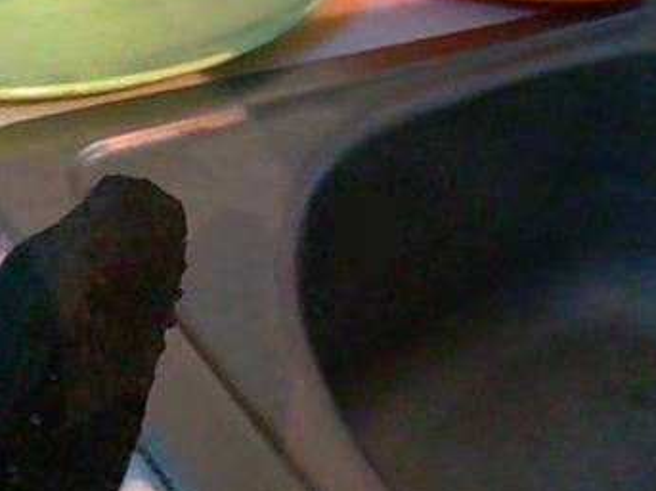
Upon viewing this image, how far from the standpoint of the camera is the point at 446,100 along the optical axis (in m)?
0.286

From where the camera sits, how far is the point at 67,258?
0.253ft

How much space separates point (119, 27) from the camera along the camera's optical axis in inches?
9.89

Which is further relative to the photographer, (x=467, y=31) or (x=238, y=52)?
(x=467, y=31)

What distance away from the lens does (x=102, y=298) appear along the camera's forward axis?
3.03 inches

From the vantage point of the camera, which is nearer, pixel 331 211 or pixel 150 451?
pixel 150 451

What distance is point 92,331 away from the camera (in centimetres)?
7.5

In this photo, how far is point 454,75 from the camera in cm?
29.7

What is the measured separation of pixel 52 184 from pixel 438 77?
154mm

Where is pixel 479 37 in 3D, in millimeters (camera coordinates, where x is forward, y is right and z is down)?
(324, 66, -92)

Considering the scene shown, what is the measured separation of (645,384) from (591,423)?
0.044 m

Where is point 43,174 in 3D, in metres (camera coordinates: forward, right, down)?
(0.204, -0.074, -0.019)

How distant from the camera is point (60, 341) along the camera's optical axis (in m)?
0.070

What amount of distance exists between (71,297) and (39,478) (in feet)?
0.051

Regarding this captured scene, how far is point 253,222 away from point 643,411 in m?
0.284

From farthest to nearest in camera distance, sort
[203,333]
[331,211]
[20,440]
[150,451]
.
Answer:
1. [331,211]
2. [203,333]
3. [150,451]
4. [20,440]

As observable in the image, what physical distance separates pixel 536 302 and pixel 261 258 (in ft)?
0.851

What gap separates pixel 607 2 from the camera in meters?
0.375

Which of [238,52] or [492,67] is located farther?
[492,67]

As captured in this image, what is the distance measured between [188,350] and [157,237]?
0.086 metres

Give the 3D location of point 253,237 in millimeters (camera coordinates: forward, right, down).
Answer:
(206, -19, -2)

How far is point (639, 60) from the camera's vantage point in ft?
1.178

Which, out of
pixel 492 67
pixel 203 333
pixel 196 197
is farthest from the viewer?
pixel 492 67
